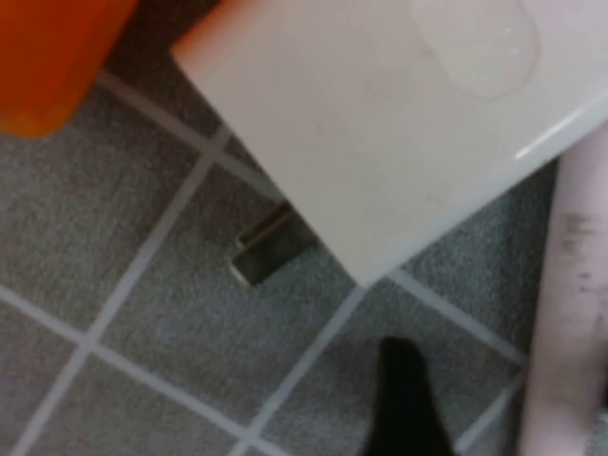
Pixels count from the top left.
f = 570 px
<question>closer one? the spot at 172,85 / the spot at 221,439</question>
<answer>The spot at 172,85</answer>
<question>Checking: how far is the spot at 513,243 from my camera right now?</question>
<answer>Around 11.5 cm</answer>
<question>Along the viewing direction, how far away is the spot at 493,394?</question>
<answer>Around 12.5 cm</answer>
<question>distance from camera to the spot at 557,363?</question>
<answer>Around 11.5 cm</answer>
<question>Need depth of the spot at 243,361 from the camera.</question>
<answer>Around 12.3 cm</answer>
<question>In this picture, how far from the camera is the spot at 431,355?</question>
<answer>Around 12.2 cm</answer>
